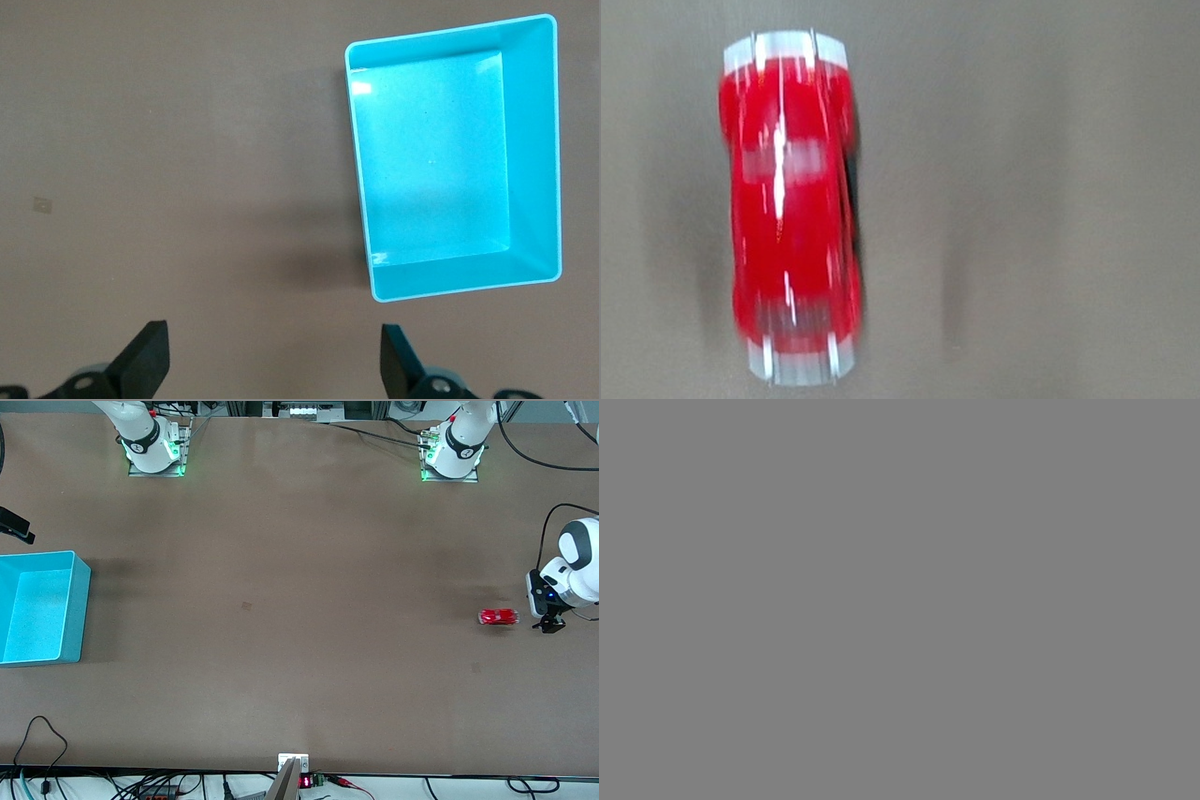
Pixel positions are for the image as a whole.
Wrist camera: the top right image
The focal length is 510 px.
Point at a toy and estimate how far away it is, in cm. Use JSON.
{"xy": [791, 206], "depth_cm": 15.5}
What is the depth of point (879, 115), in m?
0.18
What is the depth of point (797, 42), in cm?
16.1
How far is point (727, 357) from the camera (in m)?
0.20
